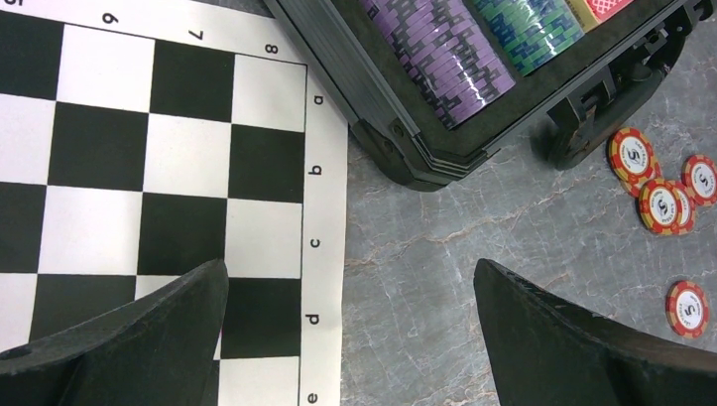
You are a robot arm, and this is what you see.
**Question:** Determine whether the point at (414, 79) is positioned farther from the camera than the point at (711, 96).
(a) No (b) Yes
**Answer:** a

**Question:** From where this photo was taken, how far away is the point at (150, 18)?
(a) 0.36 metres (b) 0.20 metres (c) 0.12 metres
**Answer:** b

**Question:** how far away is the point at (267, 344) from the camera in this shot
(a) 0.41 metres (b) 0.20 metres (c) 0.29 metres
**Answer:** b

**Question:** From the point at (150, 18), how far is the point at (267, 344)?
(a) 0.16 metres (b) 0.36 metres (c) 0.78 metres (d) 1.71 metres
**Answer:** a

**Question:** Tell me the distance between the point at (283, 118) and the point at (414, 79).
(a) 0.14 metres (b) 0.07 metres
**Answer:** b

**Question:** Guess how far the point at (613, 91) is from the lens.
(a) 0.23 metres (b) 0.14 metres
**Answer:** a

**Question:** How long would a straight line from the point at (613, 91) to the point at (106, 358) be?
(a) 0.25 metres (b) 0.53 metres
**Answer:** a

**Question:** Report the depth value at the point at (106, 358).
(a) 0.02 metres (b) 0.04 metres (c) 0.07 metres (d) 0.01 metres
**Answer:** c

